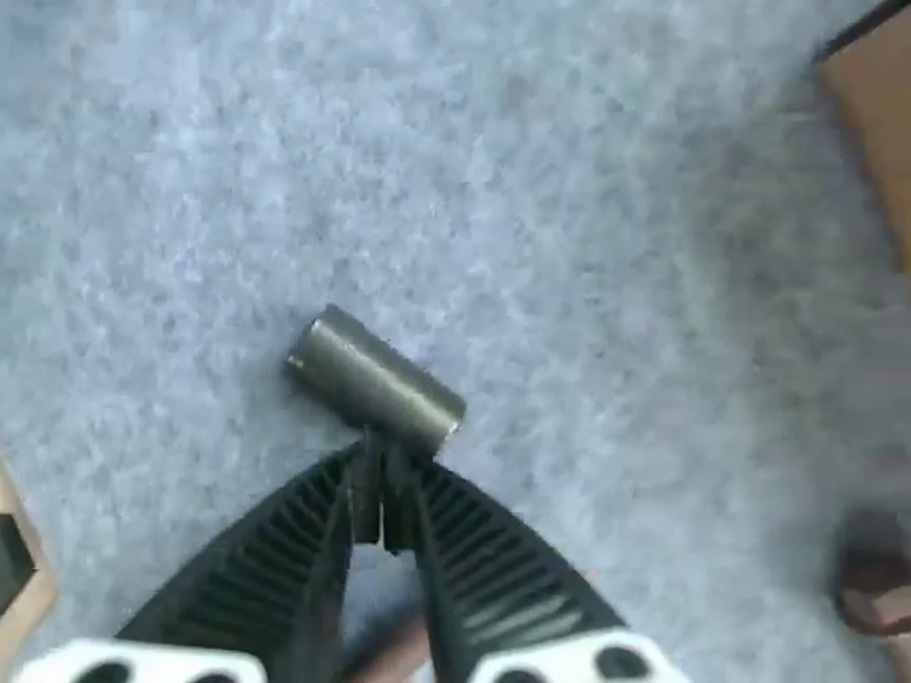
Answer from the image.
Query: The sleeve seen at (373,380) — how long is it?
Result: 3 cm.
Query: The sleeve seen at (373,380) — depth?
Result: 12 cm.
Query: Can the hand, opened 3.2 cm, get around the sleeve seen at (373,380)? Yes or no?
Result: Yes.
